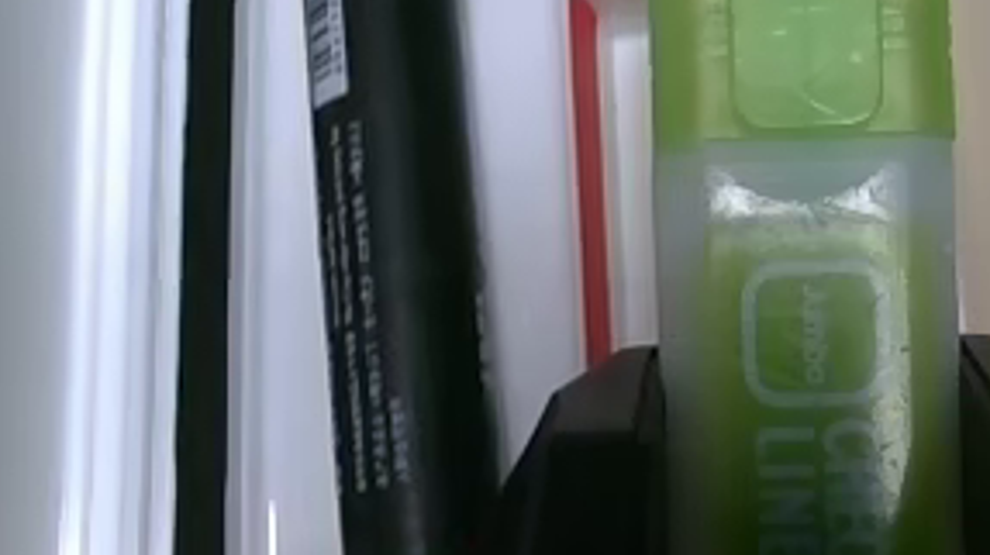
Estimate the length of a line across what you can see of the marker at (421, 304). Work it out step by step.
True size ~ 1.7 cm
Endpoints: (324, 313), (482, 300)
Apparent size = sqrt((482 - 324)**2 + (313 - 300)**2) = 159 px
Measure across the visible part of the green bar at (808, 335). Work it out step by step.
True size ~ 2.3 cm
Endpoints: (661, 340), (957, 330)
Apparent size = sqrt((957 - 661)**2 + (340 - 330)**2) = 296 px
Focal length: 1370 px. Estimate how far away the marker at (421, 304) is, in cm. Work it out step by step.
Depth = focal length * true size / apparent size = 1370 * 1.7 / 159 = 14.6 cm
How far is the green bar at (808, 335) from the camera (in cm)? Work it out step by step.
Depth = focal length * true size / apparent size = 1370 * 2.3 / 296 = 10.6 cm
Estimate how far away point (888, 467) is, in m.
0.104
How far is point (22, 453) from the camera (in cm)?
14.0
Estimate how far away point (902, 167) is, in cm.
10.4
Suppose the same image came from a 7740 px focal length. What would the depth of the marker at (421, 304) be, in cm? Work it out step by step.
Depth = focal length * true size / apparent size = 7740 * 1.7 / 159 = 82.8 cm
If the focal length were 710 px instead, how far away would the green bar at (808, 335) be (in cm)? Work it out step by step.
Depth = focal length * true size / apparent size = 710 * 2.3 / 296 = 5.5 cm
